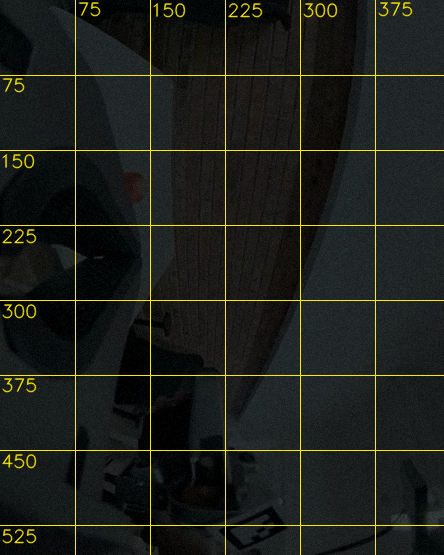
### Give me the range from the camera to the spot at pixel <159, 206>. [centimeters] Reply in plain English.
Looks like 69.1 cm.

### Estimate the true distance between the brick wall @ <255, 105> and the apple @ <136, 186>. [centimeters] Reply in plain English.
It comes to 55.3 cm.

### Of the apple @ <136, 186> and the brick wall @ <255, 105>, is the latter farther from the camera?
yes

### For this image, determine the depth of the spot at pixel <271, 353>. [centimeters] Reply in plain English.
About 135.4 cm from the camera.

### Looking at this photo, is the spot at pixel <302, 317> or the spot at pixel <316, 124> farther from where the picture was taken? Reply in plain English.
The spot at pixel <302, 317> is deeper.

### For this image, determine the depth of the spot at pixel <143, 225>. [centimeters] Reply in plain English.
60.4 cm, roughly.

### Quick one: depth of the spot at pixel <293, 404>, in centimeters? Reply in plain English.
Maybe 189.8 cm.

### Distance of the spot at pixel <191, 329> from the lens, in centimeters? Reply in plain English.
138.0 cm.

